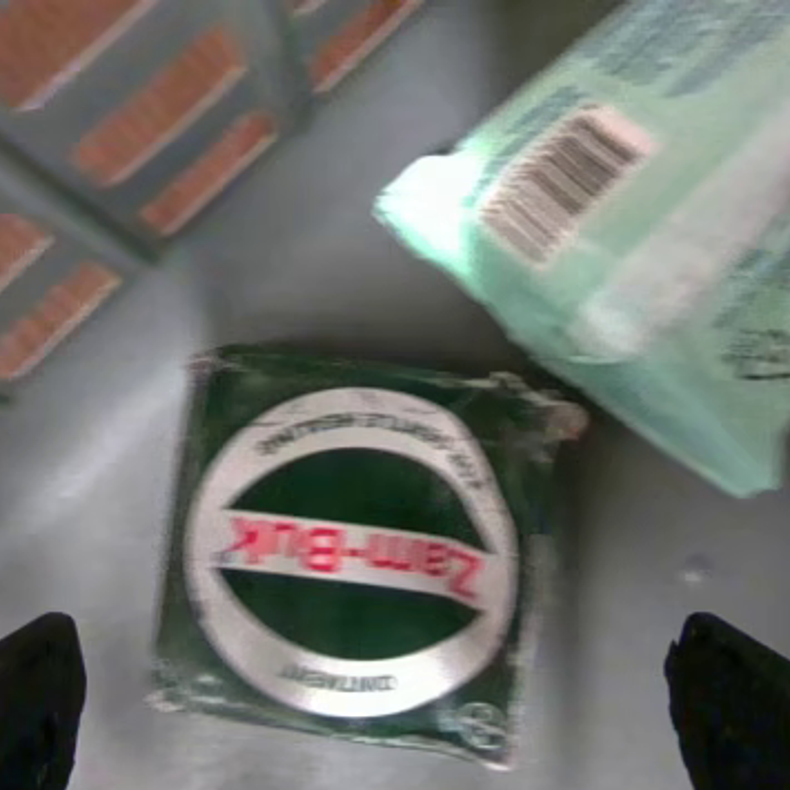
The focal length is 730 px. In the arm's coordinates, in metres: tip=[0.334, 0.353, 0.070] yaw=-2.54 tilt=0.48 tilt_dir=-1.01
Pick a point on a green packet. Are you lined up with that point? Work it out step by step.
Green packet: at (357, 575)
Spot straight below the gripper: (360, 606)
Offset right in the image ≈ 0.000 m
Offset up in the image ≈ 0.005 m
Image right, in the arm's axes = (cos(yaw), sin(yaw)) = (cos(-2.54), sin(-2.54)) = (-0.824, -0.566)
Image up, in the arm's axes = (-sin(yaw), cos(yaw)) = (0.566, -0.824)
Move = offset right × image right + offset up × image up = 0.000 × (-0.824, -0.566) + 0.005 × (0.566, -0.824) = (0.003, -0.004) m
Target = tip + move = (0.334, 0.353) + (0.003, -0.004) = (0.337, 0.349) m
Distance to move = √(0.003² + (-0.004)²) = 0.005 m
Lined up (within 0.02 m)? 0.005 < 0.02, so yes
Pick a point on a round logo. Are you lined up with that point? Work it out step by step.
Round logo: at (317, 555)
Spot straight below the gripper: (360, 606)
Offset right in the image ≈ -0.008 m
Offset up in the image ≈ 0.008 m
Image right, in the arm's axes = (cos(yaw), sin(yaw)) = (cos(-2.54), sin(-2.54)) = (-0.824, -0.566)
Image up, in the arm's axes = (-sin(yaw), cos(yaw)) = (0.566, -0.824)
Move = offset right × image right + offset up × image up = -0.008 × (-0.824, -0.566) + 0.008 × (0.566, -0.824) = (0.011, -0.002) m
Target = tip + move = (0.334, 0.353) + (0.011, -0.002) = (0.345, 0.351) m
Distance to move = √(0.011² + (-0.002)²) = 0.011 m
Lined up (within 0.02 m)? 0.011 < 0.02, so yes
